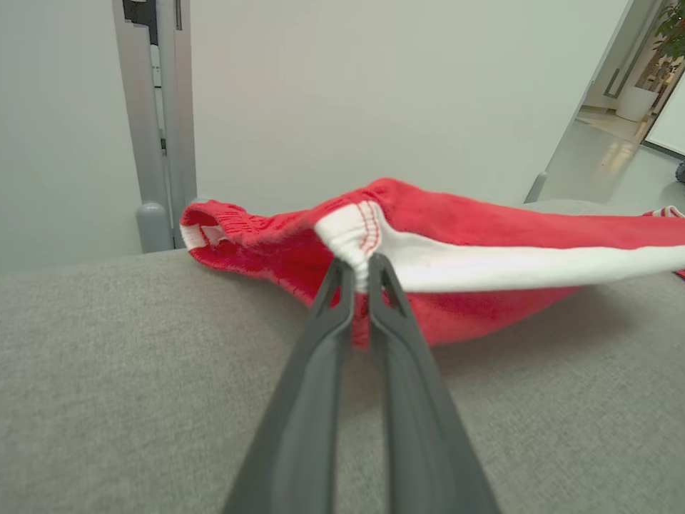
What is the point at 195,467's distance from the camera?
128 mm

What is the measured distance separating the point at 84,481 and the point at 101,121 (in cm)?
43.7

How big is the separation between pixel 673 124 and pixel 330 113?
389.4 cm

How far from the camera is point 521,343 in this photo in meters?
0.21

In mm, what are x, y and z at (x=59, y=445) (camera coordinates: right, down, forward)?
(-104, 69, 127)

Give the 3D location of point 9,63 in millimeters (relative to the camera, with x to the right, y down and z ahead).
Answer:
(-349, -203, 344)

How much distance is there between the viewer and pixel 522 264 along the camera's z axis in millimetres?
126

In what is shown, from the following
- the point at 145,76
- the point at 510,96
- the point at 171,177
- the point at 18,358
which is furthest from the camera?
the point at 510,96

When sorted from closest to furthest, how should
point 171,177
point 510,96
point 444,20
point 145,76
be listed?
point 145,76, point 171,177, point 444,20, point 510,96

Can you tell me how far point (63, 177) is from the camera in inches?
17.00

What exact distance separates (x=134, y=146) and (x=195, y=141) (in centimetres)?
7.6

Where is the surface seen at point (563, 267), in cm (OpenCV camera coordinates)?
(8.2, 0.4, 12.6)

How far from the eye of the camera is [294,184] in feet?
1.98

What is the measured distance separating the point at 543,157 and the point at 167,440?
3.551 feet

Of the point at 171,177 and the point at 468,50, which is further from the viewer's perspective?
the point at 468,50

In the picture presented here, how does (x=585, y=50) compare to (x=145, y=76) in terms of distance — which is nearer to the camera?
(x=145, y=76)

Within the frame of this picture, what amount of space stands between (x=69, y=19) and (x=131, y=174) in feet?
0.60

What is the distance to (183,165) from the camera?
497mm

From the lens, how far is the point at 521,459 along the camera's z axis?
0.489 feet

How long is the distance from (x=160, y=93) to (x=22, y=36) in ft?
0.46

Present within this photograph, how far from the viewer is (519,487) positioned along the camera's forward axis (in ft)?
0.46

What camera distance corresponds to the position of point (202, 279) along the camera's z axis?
217mm

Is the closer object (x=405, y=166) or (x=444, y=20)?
(x=444, y=20)
